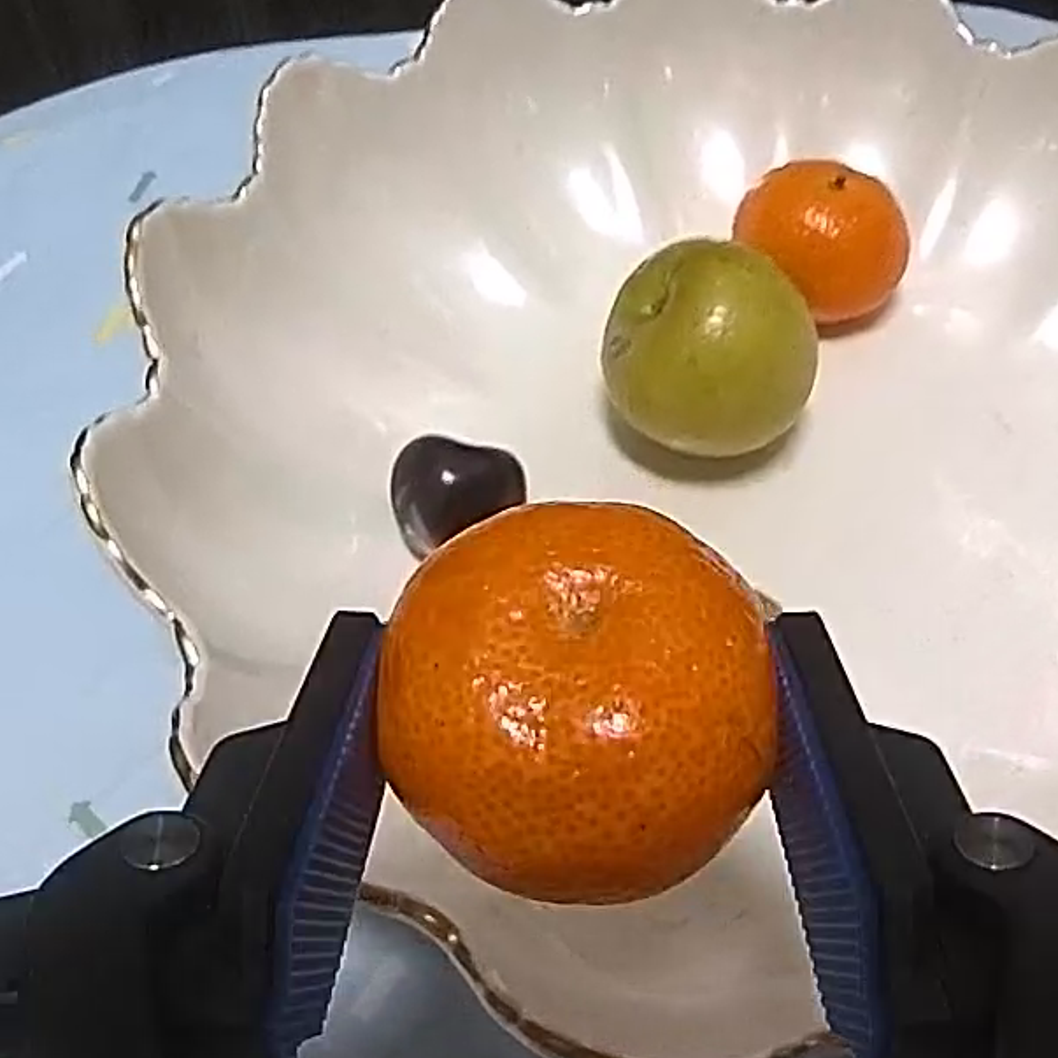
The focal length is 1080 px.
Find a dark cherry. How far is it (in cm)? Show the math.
Location: (444, 483)
Edges: (393, 512), (505, 451)
Size in pixels = sqrt((505 - 393)**2 + (512 - 451)**2) = 128 px
Real size ~ 2.7 cm
Distance from the camera = focal length * real size / size in pixels = 1080 * 2.7 / 128 = 22.8 cm
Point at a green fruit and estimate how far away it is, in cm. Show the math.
Location: (707, 332)
Edges: (685, 454), (737, 244)
Size in pixels = sqrt((737 - 685)**2 + (454 - 244)**2) = 216 px
Real size ~ 4.6 cm
Distance from the camera = focal length * real size / size in pixels = 1080 * 4.6 / 216 = 23.0 cm
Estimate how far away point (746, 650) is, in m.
0.105
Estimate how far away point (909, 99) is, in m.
0.292
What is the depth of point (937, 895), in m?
0.071
